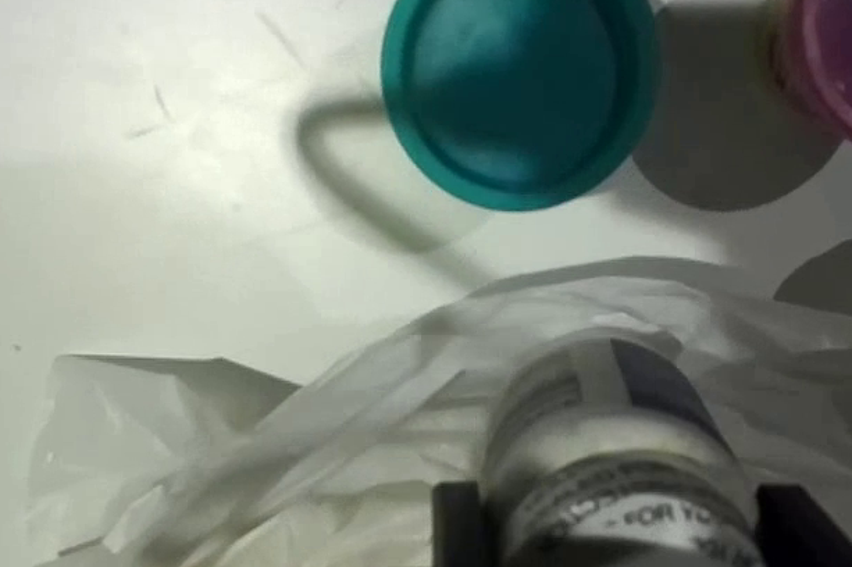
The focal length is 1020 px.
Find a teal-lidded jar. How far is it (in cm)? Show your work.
Position in the image: (520, 63)
Edge pixels: (381, 65), (659, 65)
Apparent span = 659 - 381 = 278 px
True span ~ 5.1 cm
Distance = focal length * true span / apparent span = 1020 * 5.1 / 278 = 18.7 cm
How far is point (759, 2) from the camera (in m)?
0.232
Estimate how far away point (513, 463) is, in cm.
15.9
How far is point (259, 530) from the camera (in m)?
0.246
